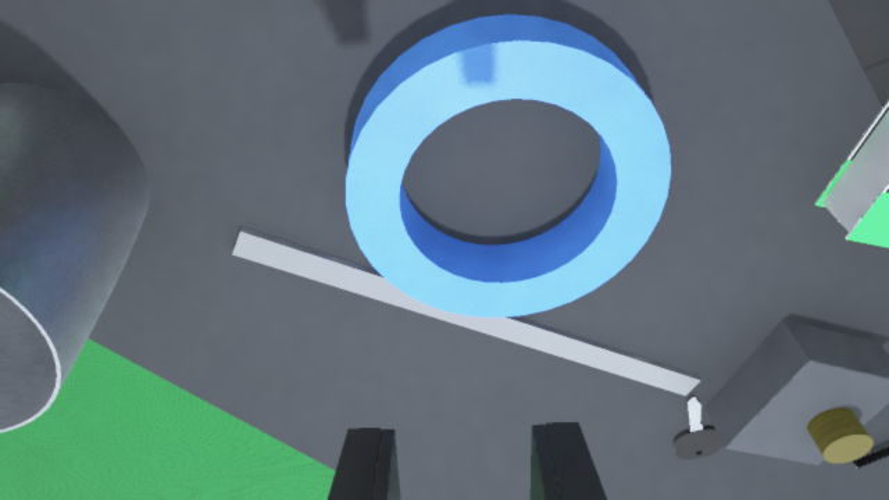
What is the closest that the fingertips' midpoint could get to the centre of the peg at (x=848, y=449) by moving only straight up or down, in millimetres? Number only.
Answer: 240
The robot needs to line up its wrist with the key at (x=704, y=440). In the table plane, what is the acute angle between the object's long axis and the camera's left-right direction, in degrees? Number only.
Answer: 73
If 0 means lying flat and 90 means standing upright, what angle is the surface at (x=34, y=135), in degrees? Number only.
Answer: 88
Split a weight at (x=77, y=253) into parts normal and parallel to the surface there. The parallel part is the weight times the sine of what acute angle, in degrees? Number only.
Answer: 89
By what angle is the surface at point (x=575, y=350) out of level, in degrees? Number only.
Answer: 0
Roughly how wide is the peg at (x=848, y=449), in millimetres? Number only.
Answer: 22
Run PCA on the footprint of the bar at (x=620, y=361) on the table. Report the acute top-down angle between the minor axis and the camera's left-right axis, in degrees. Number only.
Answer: 61
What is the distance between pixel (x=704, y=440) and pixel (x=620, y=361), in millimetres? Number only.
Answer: 89
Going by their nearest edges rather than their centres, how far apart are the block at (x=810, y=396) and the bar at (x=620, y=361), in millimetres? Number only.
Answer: 17
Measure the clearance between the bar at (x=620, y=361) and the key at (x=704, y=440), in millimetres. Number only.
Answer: 5
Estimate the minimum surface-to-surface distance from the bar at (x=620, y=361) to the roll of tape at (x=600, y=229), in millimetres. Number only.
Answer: 10
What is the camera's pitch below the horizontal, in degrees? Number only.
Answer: 52
